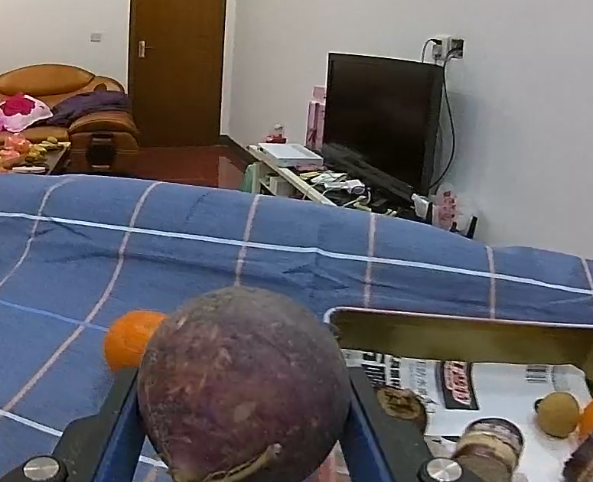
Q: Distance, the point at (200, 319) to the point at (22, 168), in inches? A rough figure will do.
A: around 77 in
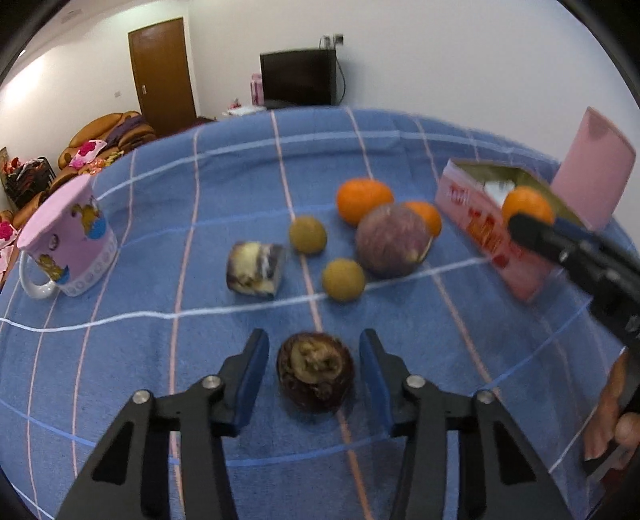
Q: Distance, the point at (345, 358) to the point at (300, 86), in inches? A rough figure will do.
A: around 69 in
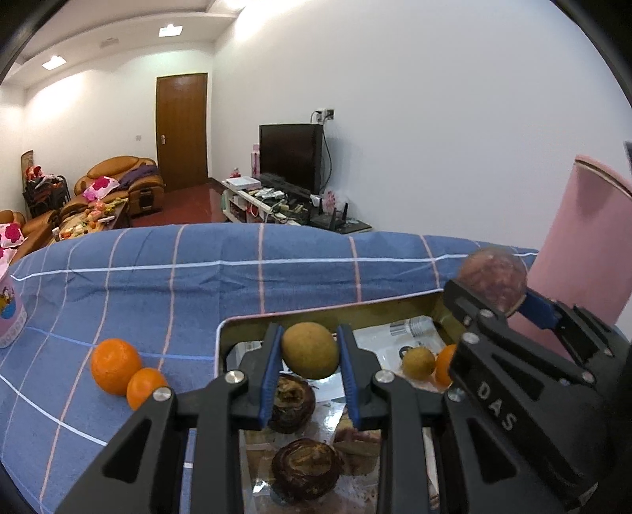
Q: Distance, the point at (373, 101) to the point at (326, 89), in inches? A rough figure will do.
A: around 17 in
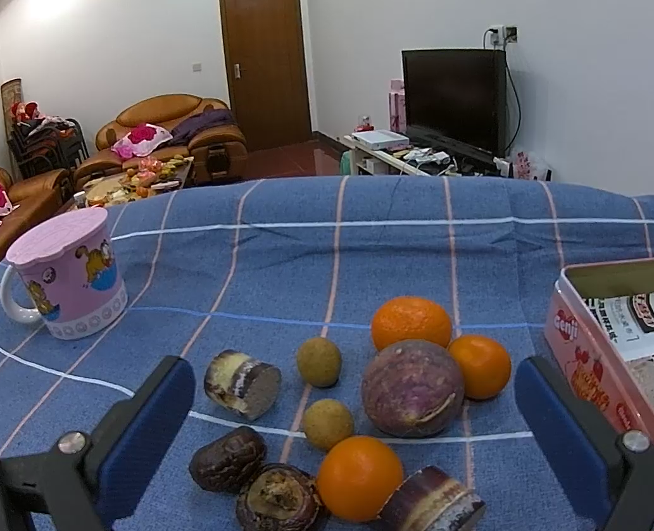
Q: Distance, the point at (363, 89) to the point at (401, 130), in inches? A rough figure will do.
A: around 36 in
